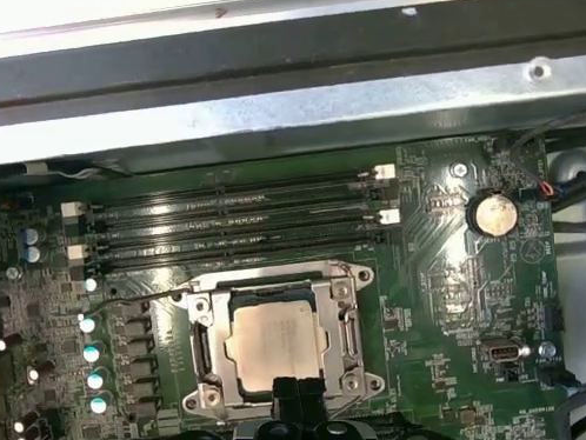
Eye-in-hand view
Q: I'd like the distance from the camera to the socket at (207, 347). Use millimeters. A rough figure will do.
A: approx. 229 millimeters
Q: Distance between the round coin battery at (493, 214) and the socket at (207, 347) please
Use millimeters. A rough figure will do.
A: approx. 153 millimeters
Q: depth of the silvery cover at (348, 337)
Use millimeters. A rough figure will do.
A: approx. 228 millimeters
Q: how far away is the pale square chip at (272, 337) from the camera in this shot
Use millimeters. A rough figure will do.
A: approx. 226 millimeters
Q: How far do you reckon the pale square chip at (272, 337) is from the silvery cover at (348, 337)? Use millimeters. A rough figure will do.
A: approx. 37 millimeters
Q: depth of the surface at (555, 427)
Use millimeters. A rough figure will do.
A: approx. 236 millimeters
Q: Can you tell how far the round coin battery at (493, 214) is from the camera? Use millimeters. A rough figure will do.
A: approx. 229 millimeters
